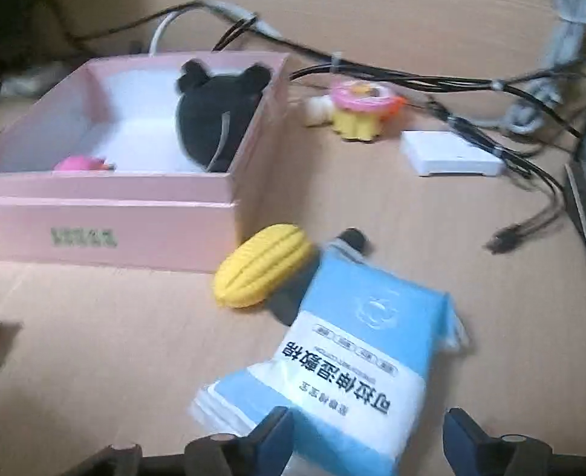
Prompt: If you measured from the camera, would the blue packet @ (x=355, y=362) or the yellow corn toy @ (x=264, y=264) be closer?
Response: the blue packet

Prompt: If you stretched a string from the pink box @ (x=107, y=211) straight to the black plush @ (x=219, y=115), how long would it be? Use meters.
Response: about 0.099 m

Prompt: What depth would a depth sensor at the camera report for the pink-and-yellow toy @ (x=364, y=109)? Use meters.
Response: about 0.348 m

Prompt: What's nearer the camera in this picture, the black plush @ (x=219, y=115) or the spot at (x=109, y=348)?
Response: the spot at (x=109, y=348)

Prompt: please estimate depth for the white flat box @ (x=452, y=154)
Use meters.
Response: about 0.338 m

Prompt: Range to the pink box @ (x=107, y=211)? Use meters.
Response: about 0.237 m

